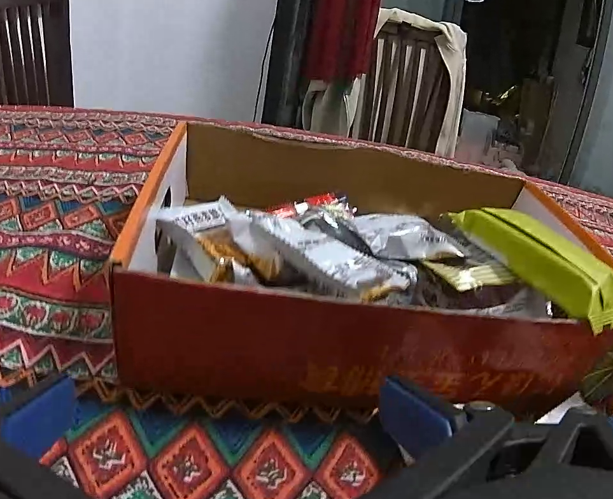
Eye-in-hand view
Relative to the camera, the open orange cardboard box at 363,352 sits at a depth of 0.212 m.
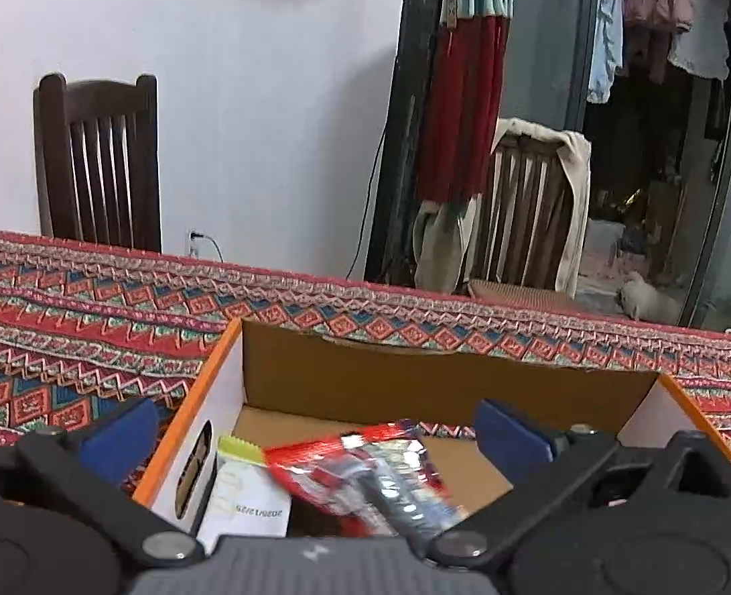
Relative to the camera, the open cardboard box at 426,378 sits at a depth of 0.349 m.
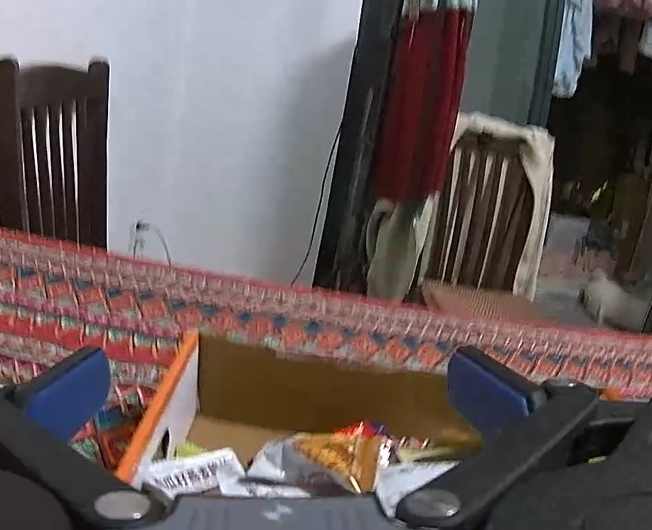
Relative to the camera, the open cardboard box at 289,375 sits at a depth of 0.380 m.
